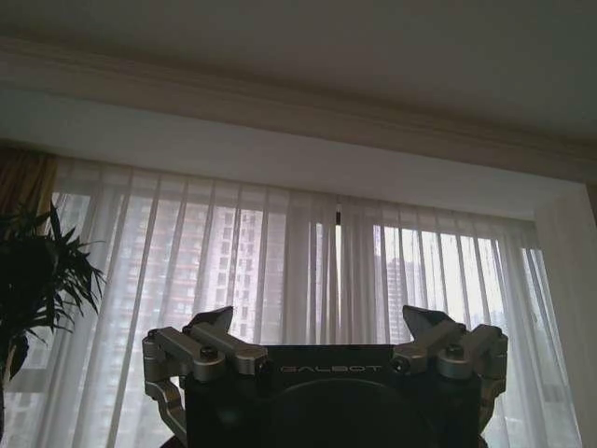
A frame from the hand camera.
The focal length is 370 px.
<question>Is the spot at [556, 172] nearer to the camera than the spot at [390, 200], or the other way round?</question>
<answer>It looks like the spot at [556, 172] is nearer.</answer>
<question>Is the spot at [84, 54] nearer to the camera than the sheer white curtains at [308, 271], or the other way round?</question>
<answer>It looks like the spot at [84, 54] is nearer.</answer>
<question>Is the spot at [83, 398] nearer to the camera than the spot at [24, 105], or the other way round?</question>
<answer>It looks like the spot at [24, 105] is nearer.</answer>
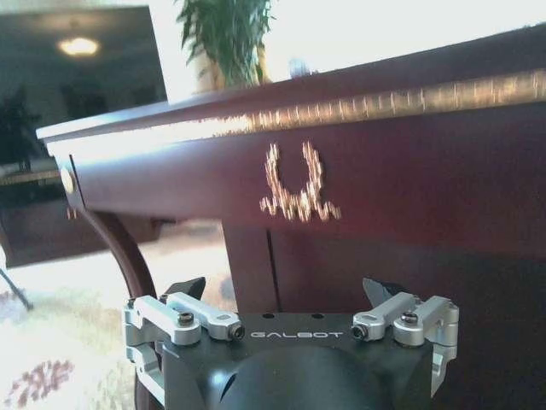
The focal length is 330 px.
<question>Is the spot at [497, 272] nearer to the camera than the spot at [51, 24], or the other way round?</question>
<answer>It looks like the spot at [497, 272] is nearer.</answer>
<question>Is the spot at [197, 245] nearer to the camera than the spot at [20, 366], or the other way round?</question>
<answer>It looks like the spot at [20, 366] is nearer.</answer>
